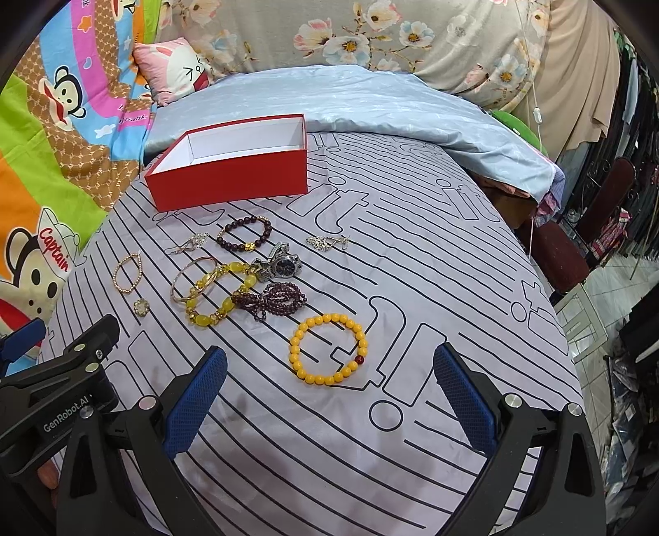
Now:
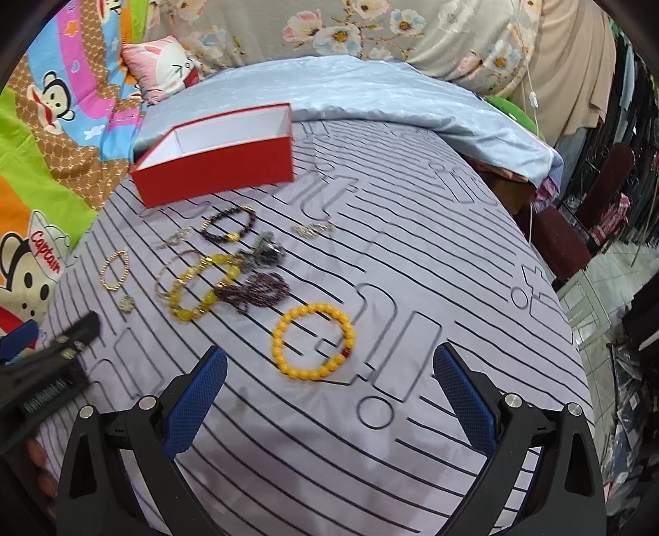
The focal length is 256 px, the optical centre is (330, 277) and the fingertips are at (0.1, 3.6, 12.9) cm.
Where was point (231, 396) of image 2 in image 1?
[249, 399]
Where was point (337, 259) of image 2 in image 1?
[351, 272]
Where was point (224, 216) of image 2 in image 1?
[239, 225]
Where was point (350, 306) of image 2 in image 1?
[362, 317]
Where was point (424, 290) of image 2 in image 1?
[431, 303]
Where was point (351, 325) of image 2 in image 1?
[364, 335]
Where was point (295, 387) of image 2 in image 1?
[311, 392]
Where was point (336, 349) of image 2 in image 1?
[349, 357]
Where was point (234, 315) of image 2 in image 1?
[251, 322]
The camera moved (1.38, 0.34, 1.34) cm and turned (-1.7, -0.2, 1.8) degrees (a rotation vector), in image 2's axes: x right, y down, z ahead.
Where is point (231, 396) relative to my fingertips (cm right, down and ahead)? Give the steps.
In image 1: (249, 399)
Lens distortion: too large to triangulate
Depth by eye ≈ 16.0 cm
Right of the camera ≈ -7.1 cm
Down from the camera ≈ 8.6 cm
From the fingertips = (right, down, depth) − fingertips = (-7.1, 8.6, 16.0) − (0.1, 3.6, 12.9) = (-7.2, 5.0, 3.1) cm
If I closed now, would that point be between the fingertips? no
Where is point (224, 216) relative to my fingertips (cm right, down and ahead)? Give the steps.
In image 1: (239, 225)
Lens distortion: too large to triangulate
Depth by eye ≈ 27.5 cm
Right of the camera ≈ -12.5 cm
Down from the camera ≈ -7.1 cm
From the fingertips = (right, down, depth) − fingertips = (-12.5, -7.1, 27.5) − (0.1, 3.6, 12.9) = (-12.6, -10.7, 14.6) cm
If I closed now, would that point be between the fingertips? no
